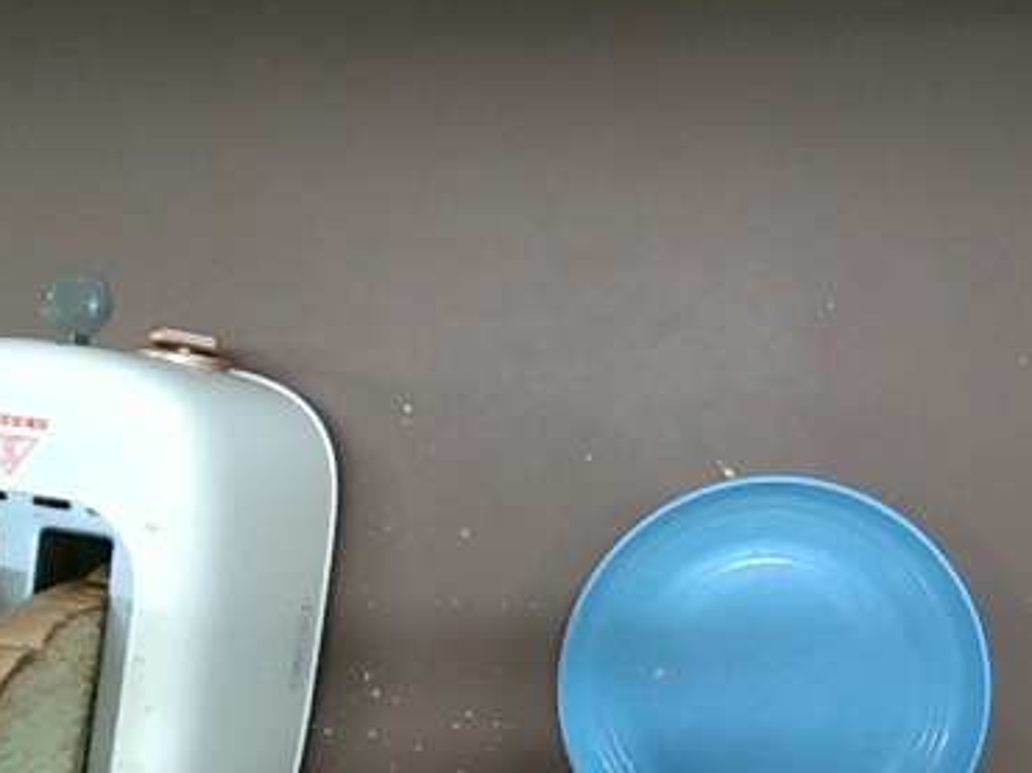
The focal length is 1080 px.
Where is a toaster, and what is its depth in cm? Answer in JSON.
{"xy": [157, 464], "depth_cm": 35.6}
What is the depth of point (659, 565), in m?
0.51
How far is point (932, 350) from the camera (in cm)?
51.3
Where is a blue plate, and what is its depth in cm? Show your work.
Pixel: (776, 671)
Edges: (559, 689), (988, 689)
Span in the image = 988 - 559 = 429 px
Real span ≈ 19.8 cm
Depth = focal length * real span / span in the image = 1080 * 19.8 / 429 = 49.8 cm
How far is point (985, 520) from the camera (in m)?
0.52
